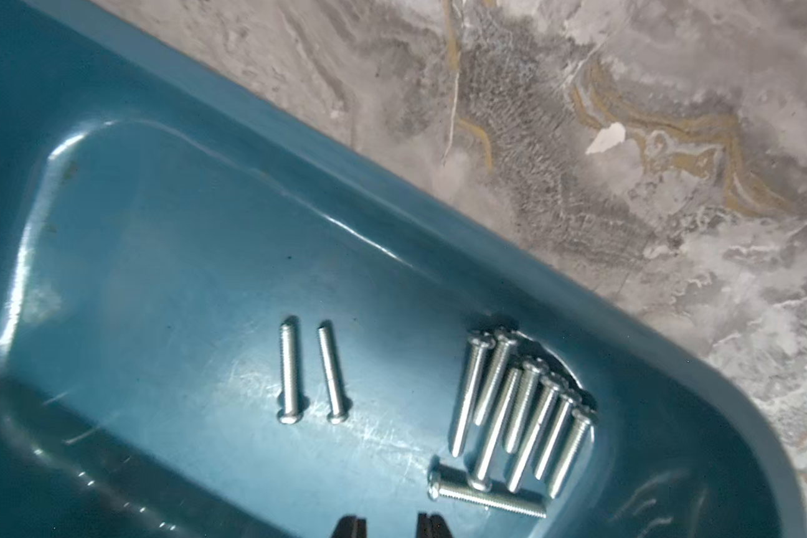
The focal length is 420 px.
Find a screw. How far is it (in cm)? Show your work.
Location: (446, 489)
Endpoints: (428, 481), (532, 516)
Size in the image = sqrt((532 - 428)**2 + (516 - 481)**2) = 110 px
Actual size ~ 4.1 cm
Distance = focal length * actual size / size in the image = 420 * 4.1 / 110 = 15.7 cm
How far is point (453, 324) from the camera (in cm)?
14.8
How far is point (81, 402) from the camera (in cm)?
16.4
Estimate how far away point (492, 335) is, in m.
0.147
